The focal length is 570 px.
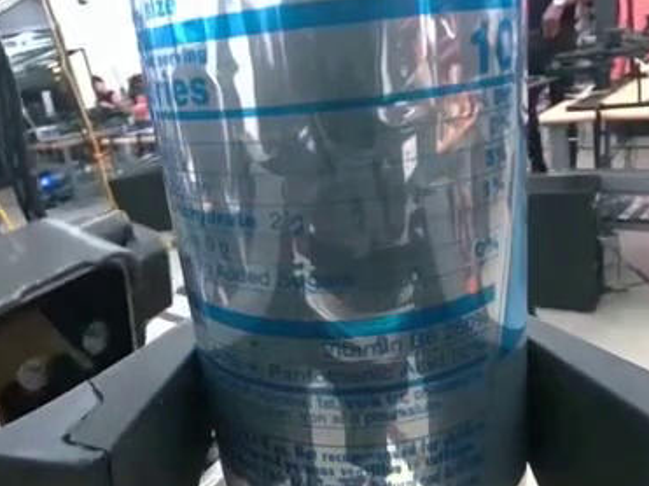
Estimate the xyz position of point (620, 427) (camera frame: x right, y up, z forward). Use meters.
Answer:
(0.037, -0.023, 0.071)

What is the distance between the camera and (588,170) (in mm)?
2848

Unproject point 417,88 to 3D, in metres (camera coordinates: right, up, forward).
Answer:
(0.011, 0.018, 0.065)

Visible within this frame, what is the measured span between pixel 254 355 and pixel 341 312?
0.047 feet

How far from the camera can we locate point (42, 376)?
139 mm

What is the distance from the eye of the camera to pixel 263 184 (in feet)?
0.222

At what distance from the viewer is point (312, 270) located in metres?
0.069

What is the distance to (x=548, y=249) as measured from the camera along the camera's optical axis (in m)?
2.642

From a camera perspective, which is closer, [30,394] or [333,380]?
[333,380]

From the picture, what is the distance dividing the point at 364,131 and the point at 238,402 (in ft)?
0.138

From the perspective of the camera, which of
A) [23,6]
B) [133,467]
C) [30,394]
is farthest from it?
[23,6]

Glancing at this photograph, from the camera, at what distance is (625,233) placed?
290.5cm

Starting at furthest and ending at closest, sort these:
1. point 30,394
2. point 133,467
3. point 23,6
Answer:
point 23,6
point 30,394
point 133,467

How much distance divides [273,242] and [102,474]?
0.104 feet

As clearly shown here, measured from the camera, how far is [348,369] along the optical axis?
73 millimetres

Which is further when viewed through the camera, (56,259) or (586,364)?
(56,259)

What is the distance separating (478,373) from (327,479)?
0.082 ft

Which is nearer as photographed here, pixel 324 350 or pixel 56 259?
pixel 324 350

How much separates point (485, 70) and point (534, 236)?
275.2 centimetres

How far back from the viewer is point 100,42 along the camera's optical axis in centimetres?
524.5

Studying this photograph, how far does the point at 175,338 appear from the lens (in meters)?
0.091

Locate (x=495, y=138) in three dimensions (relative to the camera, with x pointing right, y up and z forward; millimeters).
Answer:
(22, 13, 72)
